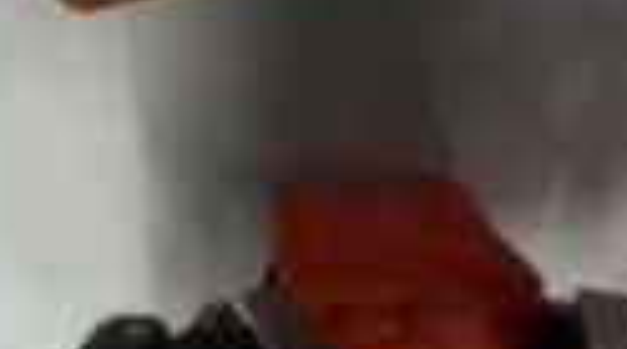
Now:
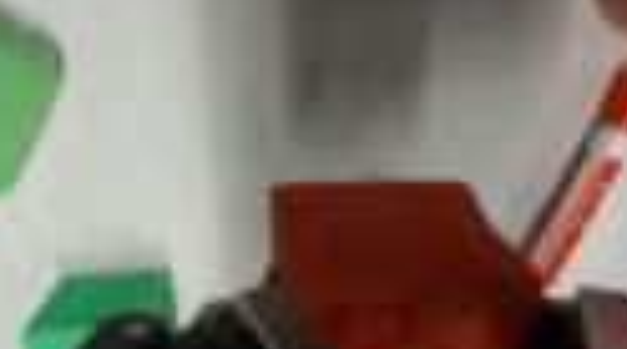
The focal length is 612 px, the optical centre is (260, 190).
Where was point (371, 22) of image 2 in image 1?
[333, 164]
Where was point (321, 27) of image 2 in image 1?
[254, 169]
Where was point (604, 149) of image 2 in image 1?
out of view
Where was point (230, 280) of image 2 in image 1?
out of view
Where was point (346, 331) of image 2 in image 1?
moved
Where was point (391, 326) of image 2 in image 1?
moved
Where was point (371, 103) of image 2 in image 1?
hidden
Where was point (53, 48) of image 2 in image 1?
out of view
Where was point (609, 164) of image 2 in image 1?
out of view
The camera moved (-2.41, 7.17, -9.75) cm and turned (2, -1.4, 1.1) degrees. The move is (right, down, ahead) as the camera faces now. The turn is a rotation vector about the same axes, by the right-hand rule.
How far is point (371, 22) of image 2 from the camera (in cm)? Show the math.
Same point in image 1: (333, 164)
Lens distortion: small
Corrected for the turn = (333, 164) rotated by (-2, 1.4, -1.1) degrees = (348, 184)
Disparity in y = 184 - 22 = 162 px
Pixels from centre = 184 - 190 = -6 px
Depth = (focal length * move down - pixels from centre * move ahead) / disparity = (612 * 7.17 - (-6) * (-9.75)) / 162 = (4388.04 - 58.5) / 162 = 4329.54 / 162 = 26.7 cm
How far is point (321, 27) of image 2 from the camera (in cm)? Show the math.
Same point in image 1: (254, 169)
Lens distortion: small
Corrected for the turn = (254, 169) rotated by (-2, 1.4, -1.1) degrees = (269, 190)
Disparity in y = 190 - 27 = 163 px
Pixels from centre = 190 - 190 = 0 px
Depth = (focal length * move down - pixels from centre * move ahead) / disparity = (612 * 7.17 - 0 * (-9.75)) / 163 = (4388.04 - 0) / 163 = 4388.04 / 163 = 26.9 cm
